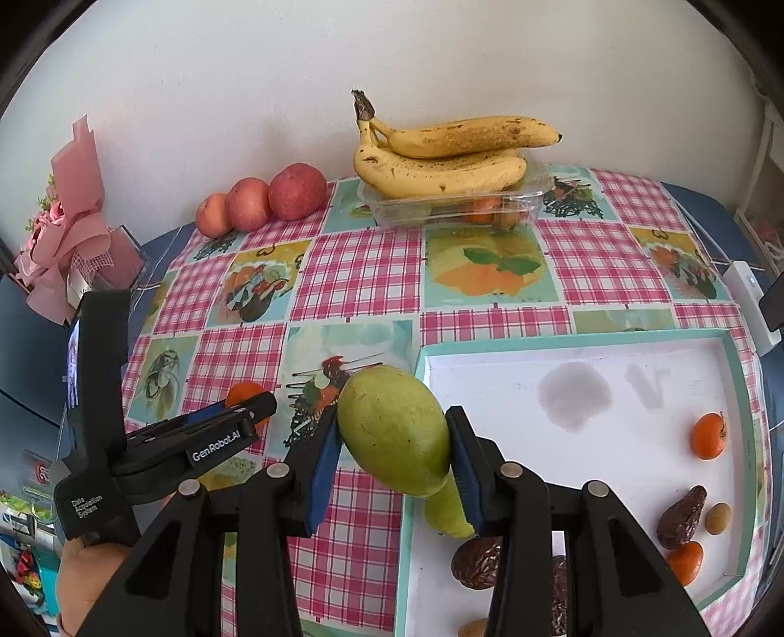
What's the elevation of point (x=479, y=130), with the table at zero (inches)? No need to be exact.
3

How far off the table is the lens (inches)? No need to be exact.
8

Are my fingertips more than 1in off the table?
yes

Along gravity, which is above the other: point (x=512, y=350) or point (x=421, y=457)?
point (x=421, y=457)

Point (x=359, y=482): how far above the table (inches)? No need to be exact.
0

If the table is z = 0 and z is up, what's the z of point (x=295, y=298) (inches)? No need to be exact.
0

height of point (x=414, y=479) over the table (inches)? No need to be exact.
4

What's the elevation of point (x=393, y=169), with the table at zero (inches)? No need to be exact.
3

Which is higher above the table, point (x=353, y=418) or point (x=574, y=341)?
point (x=353, y=418)

